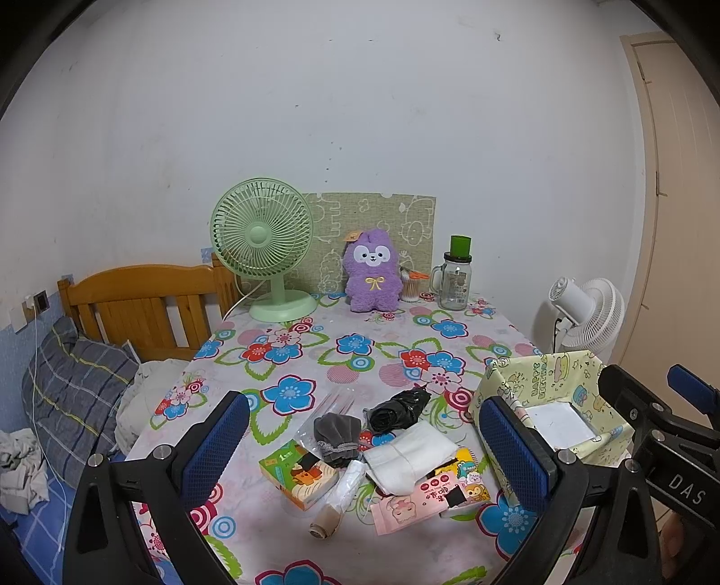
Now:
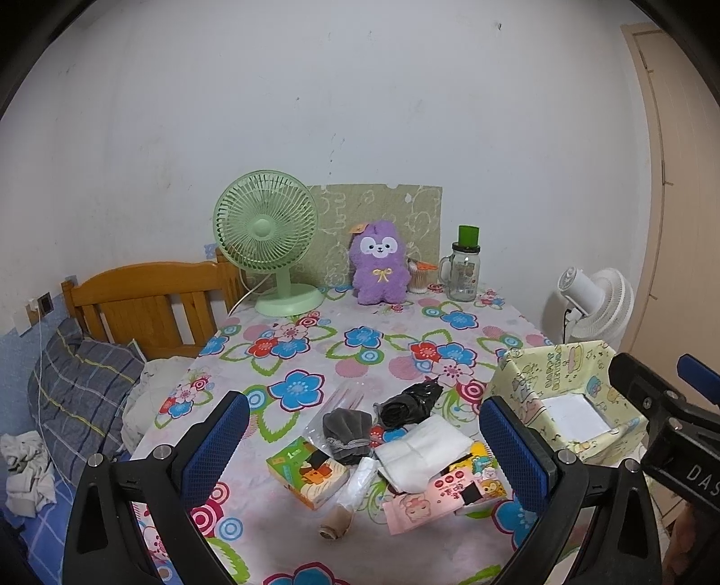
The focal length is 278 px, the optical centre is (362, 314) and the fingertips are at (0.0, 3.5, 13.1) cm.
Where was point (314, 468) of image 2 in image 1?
[305, 469]
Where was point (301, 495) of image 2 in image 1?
[292, 495]
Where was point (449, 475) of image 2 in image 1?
[435, 479]
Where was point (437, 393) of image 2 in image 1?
[425, 399]
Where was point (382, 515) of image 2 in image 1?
[369, 516]
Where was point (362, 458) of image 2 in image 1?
[351, 461]
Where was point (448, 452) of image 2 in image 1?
[434, 457]
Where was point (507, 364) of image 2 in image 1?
[493, 373]
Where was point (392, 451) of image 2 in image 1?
[381, 455]
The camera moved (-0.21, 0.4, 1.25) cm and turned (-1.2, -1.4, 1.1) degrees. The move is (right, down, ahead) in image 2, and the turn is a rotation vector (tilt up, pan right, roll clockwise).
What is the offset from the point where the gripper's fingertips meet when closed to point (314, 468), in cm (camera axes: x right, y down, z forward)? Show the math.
Same point in image 1: (305, 469)
Lens distortion: too large to triangulate
Depth by eye ≈ 24.4 cm
Right of the camera ≈ -4.8 cm
Down from the camera ≈ 15.4 cm
From the fingertips = (right, down, depth) - fingertips = (-4.8, 15.4, 24.4) - (0.0, 3.5, 13.1) = (-4.8, 11.9, 11.3) cm
Between the fingers? no
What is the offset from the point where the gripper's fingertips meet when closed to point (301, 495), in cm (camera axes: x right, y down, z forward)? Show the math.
Same point in image 1: (292, 495)
Lens distortion: too large to triangulate
Depth by eye ≈ 21.8 cm
Right of the camera ≈ -5.8 cm
Down from the camera ≈ 17.2 cm
From the fingertips = (right, down, depth) - fingertips = (-5.8, 17.2, 21.8) - (0.0, 3.5, 13.1) = (-5.8, 13.7, 8.7) cm
Between the fingers? no
